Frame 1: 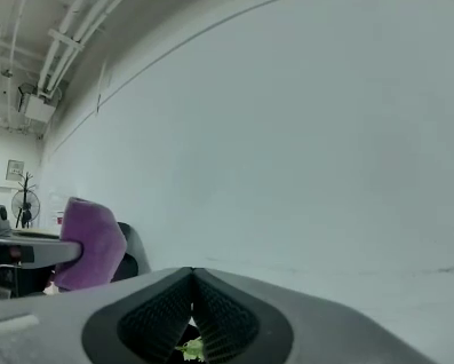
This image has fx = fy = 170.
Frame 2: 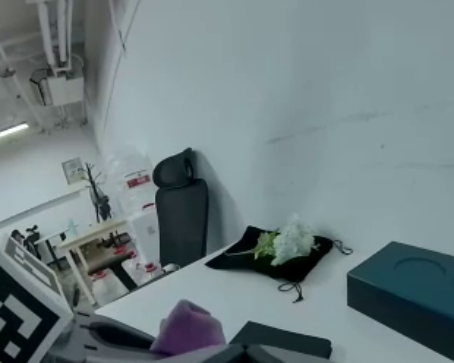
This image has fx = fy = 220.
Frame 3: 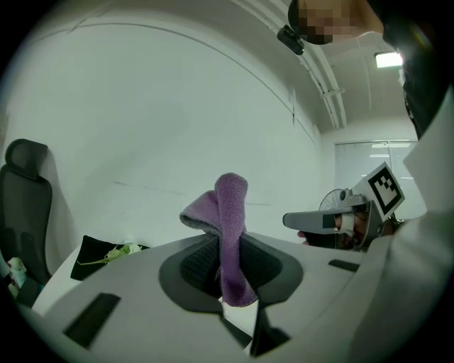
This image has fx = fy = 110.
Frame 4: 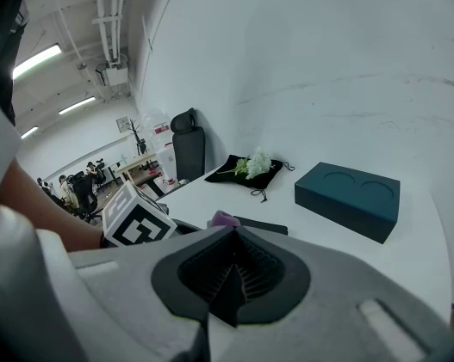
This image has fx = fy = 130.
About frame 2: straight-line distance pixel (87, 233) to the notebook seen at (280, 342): 303.3 cm
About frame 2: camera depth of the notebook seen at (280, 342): 26.0 cm
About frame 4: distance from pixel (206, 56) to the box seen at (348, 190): 88.1 cm
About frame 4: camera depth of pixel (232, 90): 54.7 cm
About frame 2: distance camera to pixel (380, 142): 40.5 cm
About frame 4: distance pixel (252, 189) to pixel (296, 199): 16.8 cm
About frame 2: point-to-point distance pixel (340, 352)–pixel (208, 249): 104.0 cm
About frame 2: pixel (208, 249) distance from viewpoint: 121.6 cm
